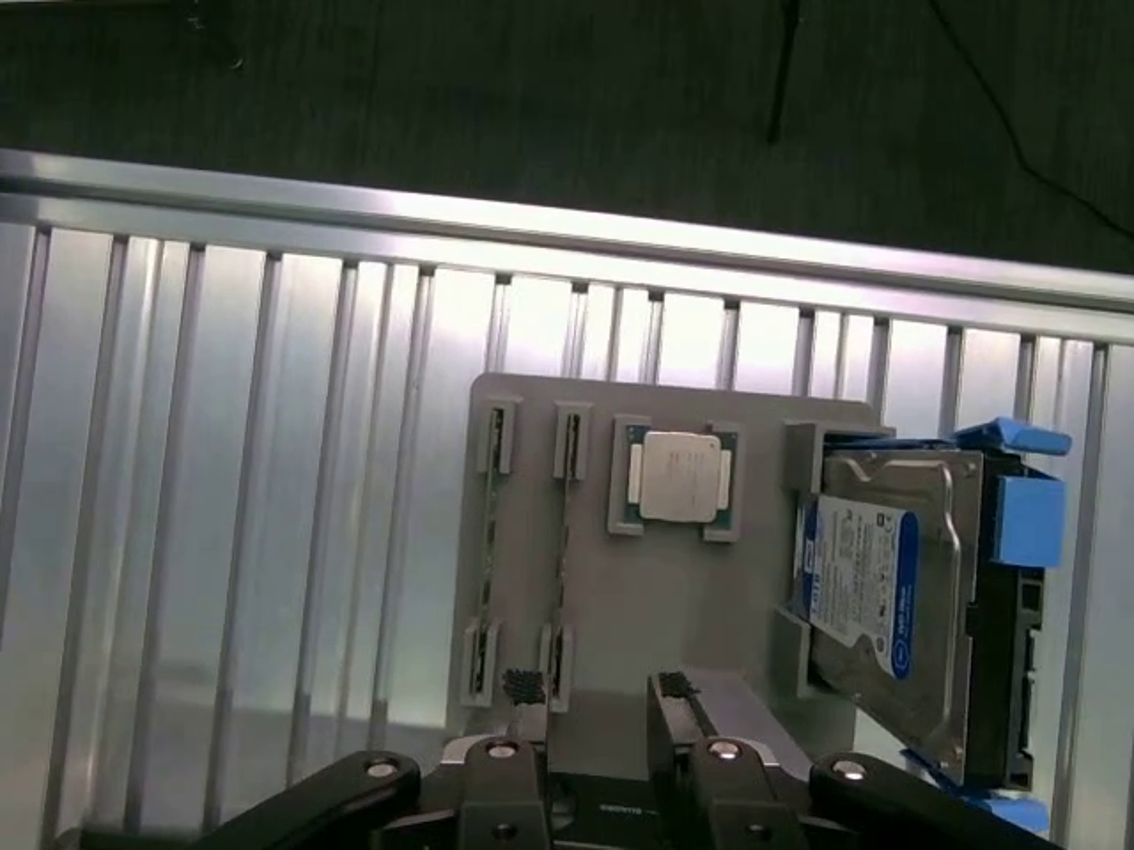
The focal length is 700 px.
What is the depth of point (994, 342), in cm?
36.8
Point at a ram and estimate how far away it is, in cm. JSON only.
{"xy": [562, 565], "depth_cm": 34.6}
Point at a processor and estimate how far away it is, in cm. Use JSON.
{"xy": [675, 475], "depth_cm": 34.0}
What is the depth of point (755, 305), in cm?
36.4
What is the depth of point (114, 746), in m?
0.35
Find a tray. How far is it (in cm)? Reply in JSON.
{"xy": [675, 602], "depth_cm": 35.1}
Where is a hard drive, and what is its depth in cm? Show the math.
Pixel: (877, 583)
Endpoints: (911, 748), (929, 447)
Apparent size = sqrt((929 - 911)**2 + (748 - 447)**2) = 302 px
True size ~ 10.1 cm
Distance = focal length * true size / apparent size = 700 * 10.1 / 302 = 23.4 cm
